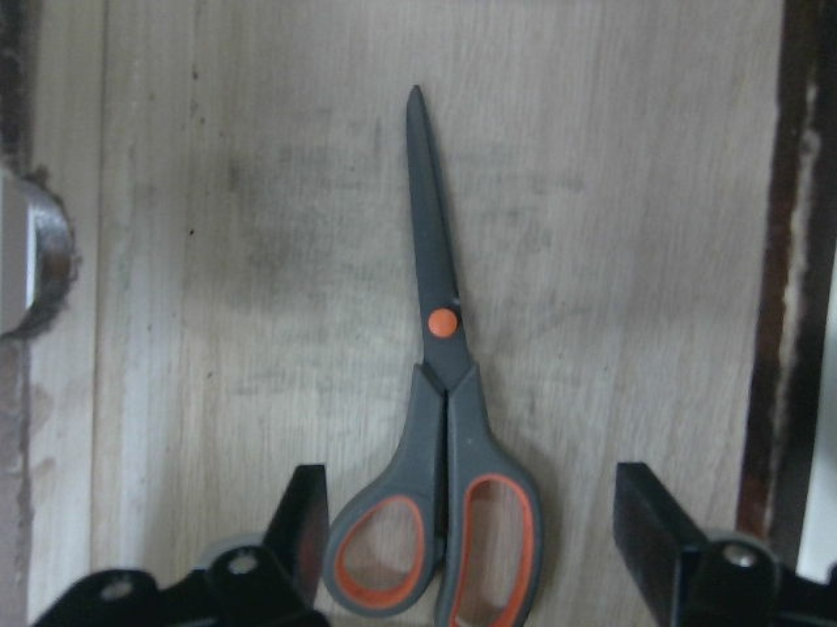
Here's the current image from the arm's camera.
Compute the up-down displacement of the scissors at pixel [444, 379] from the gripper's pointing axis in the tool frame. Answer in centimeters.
Up: 3.1 centimetres
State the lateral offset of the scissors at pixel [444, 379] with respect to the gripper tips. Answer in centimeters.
Left: 0.5 centimetres
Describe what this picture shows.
A pair of closed grey scissors with orange accents lies on a pale, worn wooden surface, with two dark gripper jaws at the bottom of the view.
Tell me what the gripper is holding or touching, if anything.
The gripper's jaws are open and don't appear to be holding anything.
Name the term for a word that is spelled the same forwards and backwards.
A palindrome
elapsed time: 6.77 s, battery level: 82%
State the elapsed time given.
6.77 s
